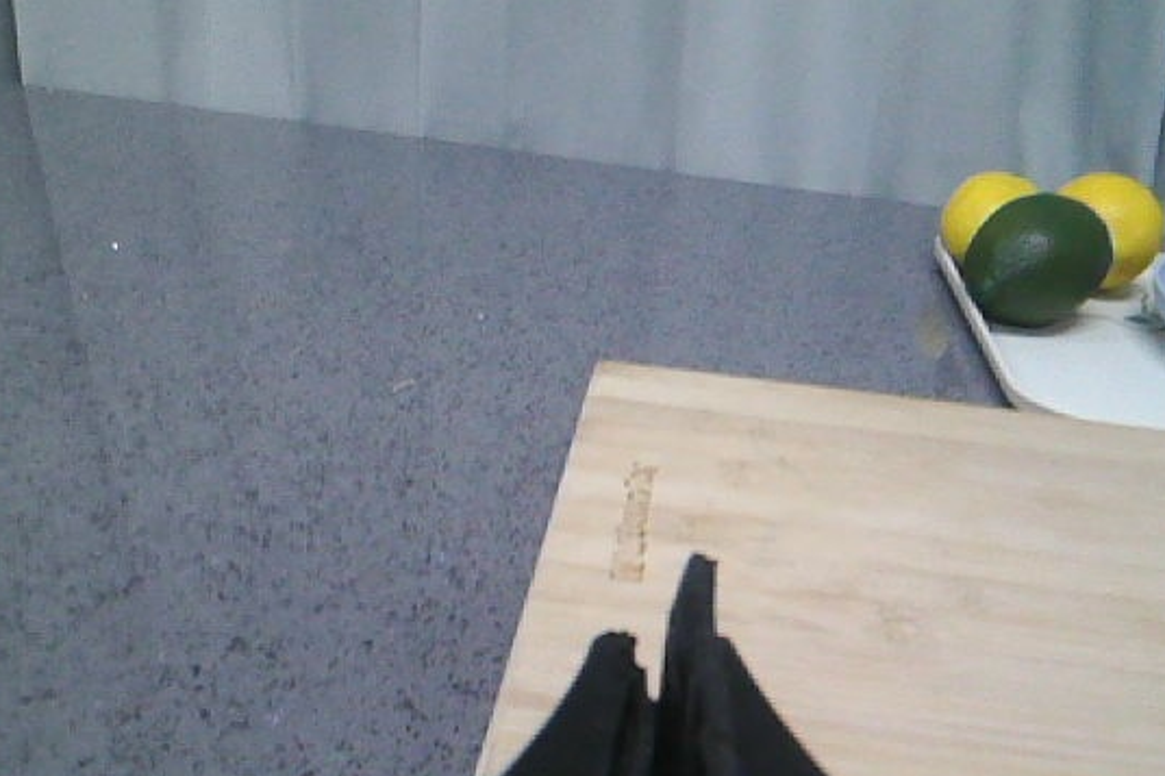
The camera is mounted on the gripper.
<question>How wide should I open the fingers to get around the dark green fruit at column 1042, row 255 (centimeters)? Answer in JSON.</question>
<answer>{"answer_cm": 7.1}</answer>
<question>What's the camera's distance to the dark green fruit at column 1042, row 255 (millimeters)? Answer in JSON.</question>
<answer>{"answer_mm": 536}</answer>
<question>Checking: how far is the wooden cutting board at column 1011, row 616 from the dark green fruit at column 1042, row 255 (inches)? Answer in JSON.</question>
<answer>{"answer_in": 11.0}</answer>
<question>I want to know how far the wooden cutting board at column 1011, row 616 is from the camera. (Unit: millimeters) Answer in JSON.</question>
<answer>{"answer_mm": 316}</answer>
